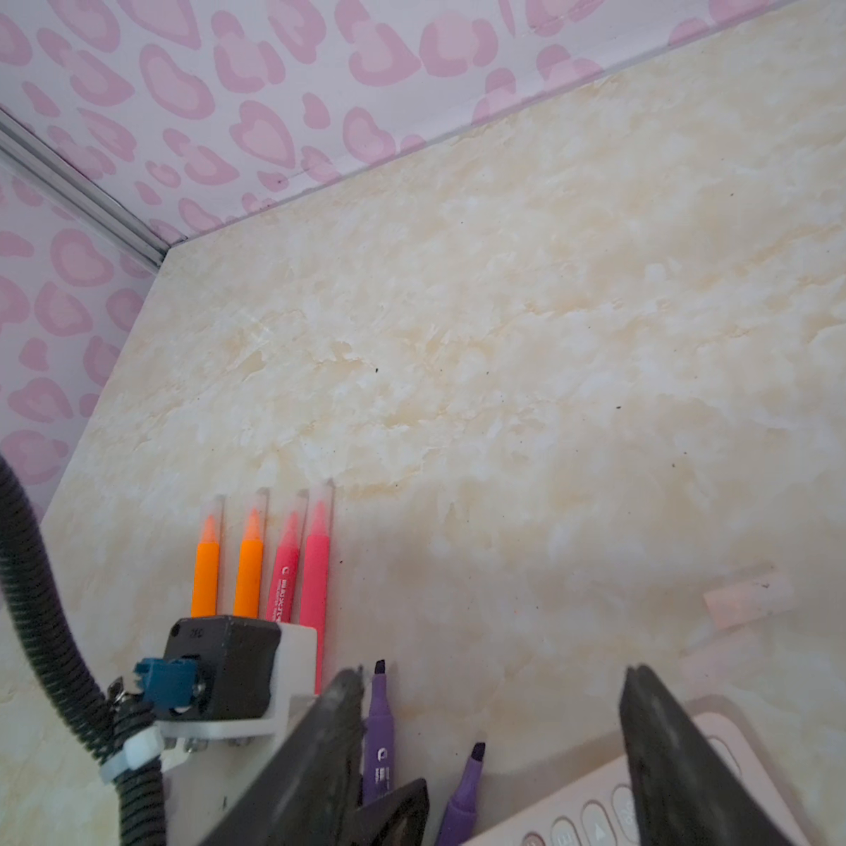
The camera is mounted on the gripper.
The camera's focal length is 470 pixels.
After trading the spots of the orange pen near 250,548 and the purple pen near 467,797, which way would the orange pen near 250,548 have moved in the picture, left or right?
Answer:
right
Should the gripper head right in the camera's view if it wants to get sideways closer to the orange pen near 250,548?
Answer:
no
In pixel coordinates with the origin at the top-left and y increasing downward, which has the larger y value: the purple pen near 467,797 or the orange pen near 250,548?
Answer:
the purple pen
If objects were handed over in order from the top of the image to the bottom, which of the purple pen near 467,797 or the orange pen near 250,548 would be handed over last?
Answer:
the purple pen
